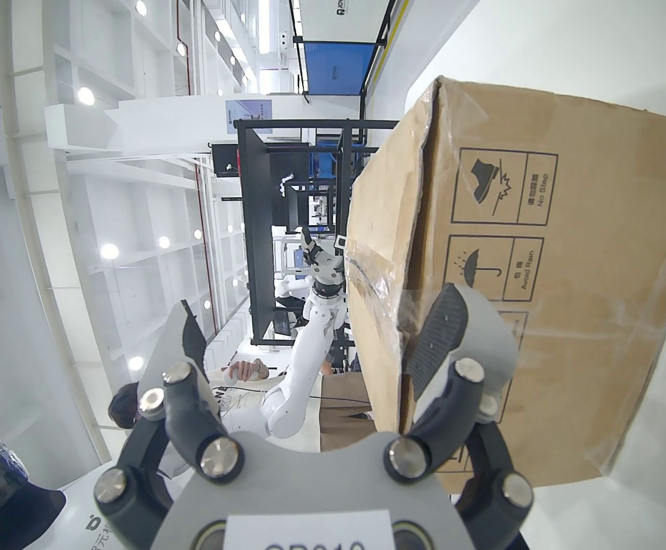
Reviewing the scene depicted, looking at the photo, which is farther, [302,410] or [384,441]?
[302,410]

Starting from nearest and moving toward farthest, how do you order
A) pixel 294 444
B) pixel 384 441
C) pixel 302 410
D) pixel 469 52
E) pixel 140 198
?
pixel 384 441, pixel 469 52, pixel 302 410, pixel 294 444, pixel 140 198

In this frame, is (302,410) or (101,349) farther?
(101,349)

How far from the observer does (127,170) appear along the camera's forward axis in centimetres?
384.7

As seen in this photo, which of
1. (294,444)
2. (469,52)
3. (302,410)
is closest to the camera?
(469,52)

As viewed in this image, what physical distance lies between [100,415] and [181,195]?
4009mm

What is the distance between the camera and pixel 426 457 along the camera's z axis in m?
0.058

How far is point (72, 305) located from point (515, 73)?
15.610 feet

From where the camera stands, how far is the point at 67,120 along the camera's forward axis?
245.5cm

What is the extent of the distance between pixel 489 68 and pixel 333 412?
1.041 m

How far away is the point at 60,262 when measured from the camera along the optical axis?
3.081 metres

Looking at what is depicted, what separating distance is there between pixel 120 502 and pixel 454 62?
565 millimetres

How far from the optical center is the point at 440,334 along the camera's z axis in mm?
87

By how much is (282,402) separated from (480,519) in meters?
0.618

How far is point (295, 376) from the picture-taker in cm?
61.0

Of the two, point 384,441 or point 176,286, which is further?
point 176,286

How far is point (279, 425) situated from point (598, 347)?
2.040ft

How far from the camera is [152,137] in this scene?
3283 mm

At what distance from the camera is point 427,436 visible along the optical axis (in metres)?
0.062

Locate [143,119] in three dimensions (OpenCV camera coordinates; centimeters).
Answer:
(-243.7, -215.3, 319.7)

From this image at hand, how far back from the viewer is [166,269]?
4860mm

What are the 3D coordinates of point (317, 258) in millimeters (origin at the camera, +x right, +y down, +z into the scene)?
(-17, -40, 535)

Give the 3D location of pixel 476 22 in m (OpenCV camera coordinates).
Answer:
(0.205, -0.348, 0.298)
